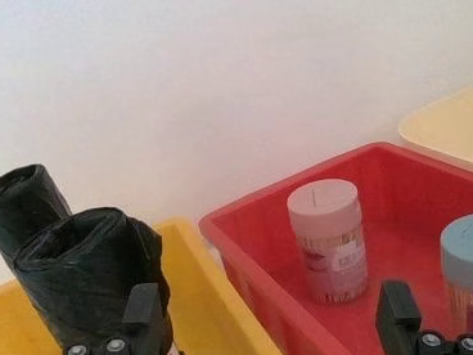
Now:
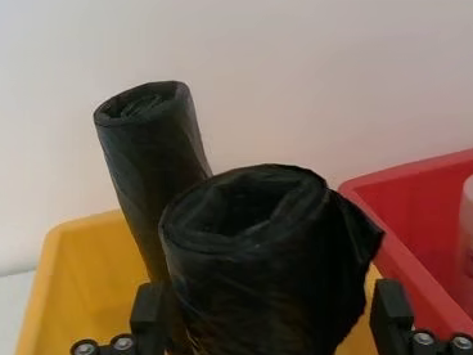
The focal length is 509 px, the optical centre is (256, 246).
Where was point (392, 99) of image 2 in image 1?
[238, 143]
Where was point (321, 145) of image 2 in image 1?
[189, 191]
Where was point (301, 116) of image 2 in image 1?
[165, 170]
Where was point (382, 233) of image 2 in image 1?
[161, 238]
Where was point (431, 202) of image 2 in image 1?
[279, 219]
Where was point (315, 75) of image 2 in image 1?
[168, 136]
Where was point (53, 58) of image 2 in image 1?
out of view
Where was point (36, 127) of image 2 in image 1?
out of view
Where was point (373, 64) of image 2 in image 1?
[214, 119]
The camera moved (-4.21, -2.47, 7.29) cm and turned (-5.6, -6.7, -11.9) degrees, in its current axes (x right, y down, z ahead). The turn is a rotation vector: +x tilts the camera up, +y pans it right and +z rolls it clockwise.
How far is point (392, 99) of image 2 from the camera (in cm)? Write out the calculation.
In image 1: (238, 143)
Lens distortion: small
Without the rotation = (238, 143) rotated by (5.6, 6.7, 11.9) degrees = (325, 94)
Disparity in x = 325 - 392 = -67 px
Pixels from centre = 325 - 256 = 69 px
Depth = (focal length * move right - pixels from centre * move ahead) / disparity = (509 * (-4.21) - 69 * 7.29) / (-67) = (-2142.89 - 503.01) / (-67) = -2645.9 / (-67) = 39.5 cm
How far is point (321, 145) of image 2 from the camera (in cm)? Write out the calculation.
In image 1: (189, 191)
Lens distortion: small
Without the rotation = (189, 191) rotated by (5.6, 6.7, 11.9) degrees = (266, 134)
Disparity in x = 266 - 321 = -55 px
Pixels from centre = 266 - 256 = 10 px
Depth = (focal length * move right - pixels from centre * move ahead) / disparity = (509 * (-4.21) - 10 * 7.29) / (-55) = (-2142.89 - 72.9) / (-55) = -2215.79 / (-55) = 40.3 cm
